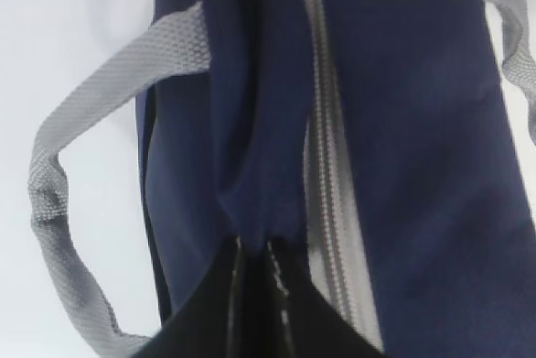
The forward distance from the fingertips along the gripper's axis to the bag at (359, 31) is 6.4cm.
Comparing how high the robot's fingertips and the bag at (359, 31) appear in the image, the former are lower.
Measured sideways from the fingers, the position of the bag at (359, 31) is 3.7cm to the right.
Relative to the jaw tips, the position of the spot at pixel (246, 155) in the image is higher.
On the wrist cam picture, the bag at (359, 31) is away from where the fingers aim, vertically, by 5.8cm up.
